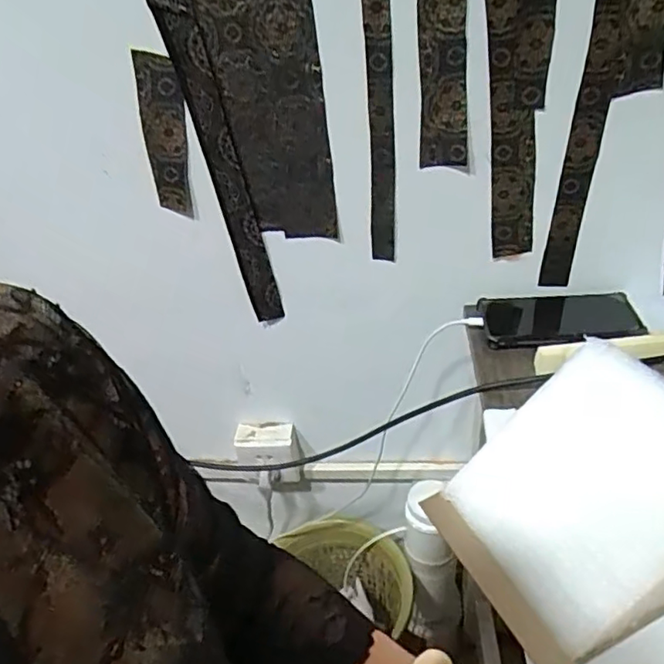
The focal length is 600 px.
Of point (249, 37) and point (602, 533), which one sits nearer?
point (602, 533)

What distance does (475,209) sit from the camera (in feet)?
2.217

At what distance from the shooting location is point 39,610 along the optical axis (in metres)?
0.208

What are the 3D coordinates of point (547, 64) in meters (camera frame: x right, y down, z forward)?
(0.213, -0.264, 0.598)

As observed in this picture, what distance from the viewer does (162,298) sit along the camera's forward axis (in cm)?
80.9

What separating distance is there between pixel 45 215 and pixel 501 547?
26.61 inches

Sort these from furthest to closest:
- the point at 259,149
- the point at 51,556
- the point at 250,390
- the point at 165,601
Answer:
the point at 250,390 → the point at 259,149 → the point at 165,601 → the point at 51,556

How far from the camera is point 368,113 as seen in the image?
627 millimetres

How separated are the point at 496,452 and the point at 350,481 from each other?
19.66 inches

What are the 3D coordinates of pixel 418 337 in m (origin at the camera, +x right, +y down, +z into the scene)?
(0.110, 0.006, 0.769)

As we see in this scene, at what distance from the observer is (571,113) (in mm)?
606

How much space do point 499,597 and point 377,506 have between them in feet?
1.893

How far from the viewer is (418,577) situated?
3.096ft

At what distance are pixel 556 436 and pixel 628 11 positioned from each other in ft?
1.292

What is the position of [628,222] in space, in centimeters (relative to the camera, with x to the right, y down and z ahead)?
(33.0, -12.2, 67.3)

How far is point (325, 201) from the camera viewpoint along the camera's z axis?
0.692 meters

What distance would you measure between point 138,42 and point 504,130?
1.228 feet

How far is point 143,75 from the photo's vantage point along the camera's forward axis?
2.018ft

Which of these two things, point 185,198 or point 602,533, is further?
point 185,198

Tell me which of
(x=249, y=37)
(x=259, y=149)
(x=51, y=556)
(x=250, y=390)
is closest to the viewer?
(x=51, y=556)

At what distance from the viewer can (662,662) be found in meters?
0.410

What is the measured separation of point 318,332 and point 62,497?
58.0 cm

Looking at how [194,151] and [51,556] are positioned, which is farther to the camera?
[194,151]
